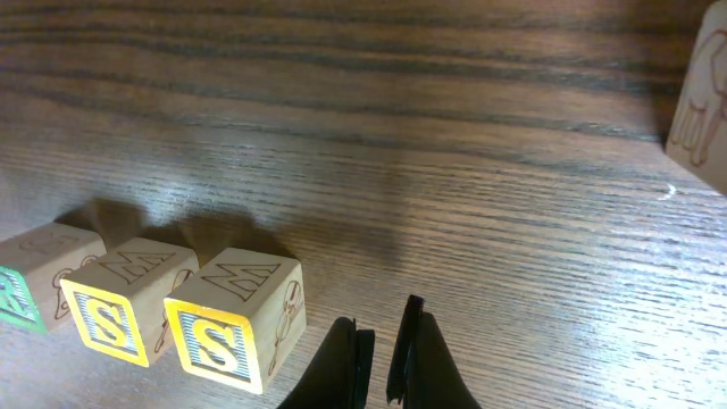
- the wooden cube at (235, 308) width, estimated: 44mm
